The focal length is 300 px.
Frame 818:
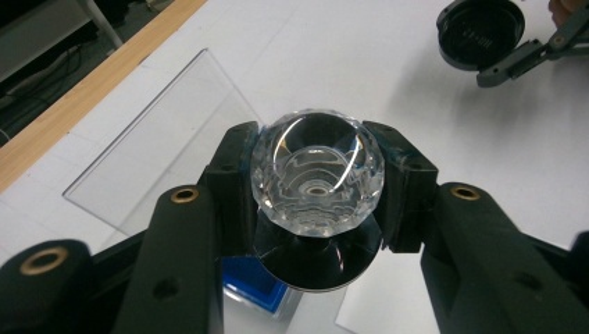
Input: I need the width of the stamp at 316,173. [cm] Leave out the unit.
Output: 3.7
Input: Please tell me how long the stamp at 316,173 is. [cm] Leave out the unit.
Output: 6.2
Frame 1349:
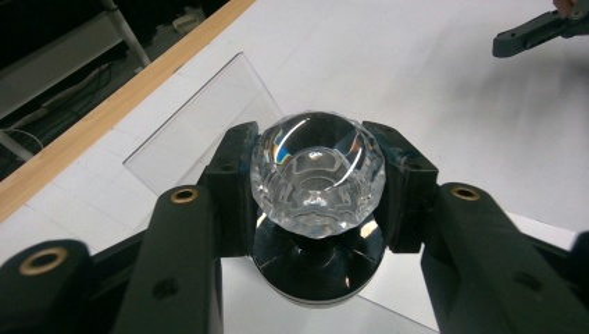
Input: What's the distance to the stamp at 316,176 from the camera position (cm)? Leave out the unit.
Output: 9.4
